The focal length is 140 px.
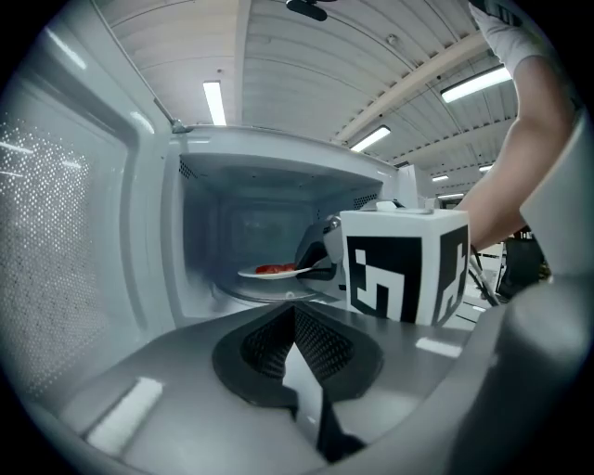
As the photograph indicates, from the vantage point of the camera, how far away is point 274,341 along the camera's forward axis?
77 mm

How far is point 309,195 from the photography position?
1.074ft

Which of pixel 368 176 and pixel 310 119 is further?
pixel 310 119

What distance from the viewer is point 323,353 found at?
0.068 metres

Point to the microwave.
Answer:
(200,241)

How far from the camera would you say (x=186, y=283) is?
142 millimetres

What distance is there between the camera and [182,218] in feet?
0.453

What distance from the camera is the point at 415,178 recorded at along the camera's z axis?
6.95 inches

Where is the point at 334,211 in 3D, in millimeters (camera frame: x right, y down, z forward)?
(98, -57, 334)

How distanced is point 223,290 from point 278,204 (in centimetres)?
26.9

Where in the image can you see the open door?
[56,232]

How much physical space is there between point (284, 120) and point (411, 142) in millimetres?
2607

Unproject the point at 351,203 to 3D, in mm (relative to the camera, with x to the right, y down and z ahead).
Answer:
(117, -63, 274)

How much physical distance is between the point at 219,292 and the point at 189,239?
0.290 ft

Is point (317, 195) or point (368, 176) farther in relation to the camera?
point (317, 195)

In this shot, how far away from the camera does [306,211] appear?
1.369 ft

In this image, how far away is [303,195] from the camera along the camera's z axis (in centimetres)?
32.7

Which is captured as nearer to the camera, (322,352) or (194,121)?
(322,352)

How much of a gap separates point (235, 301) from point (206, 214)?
187 mm
